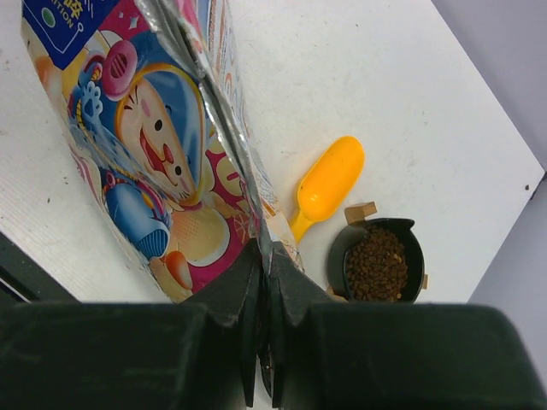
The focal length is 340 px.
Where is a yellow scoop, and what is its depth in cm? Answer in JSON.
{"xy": [329, 181], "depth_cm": 42.4}
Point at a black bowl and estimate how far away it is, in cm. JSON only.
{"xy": [335, 270], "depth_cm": 43.1}
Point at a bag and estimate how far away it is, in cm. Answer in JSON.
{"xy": [145, 145], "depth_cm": 19.9}
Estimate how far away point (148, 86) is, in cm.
18.3
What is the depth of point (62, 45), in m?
0.221
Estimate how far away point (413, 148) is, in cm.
53.8
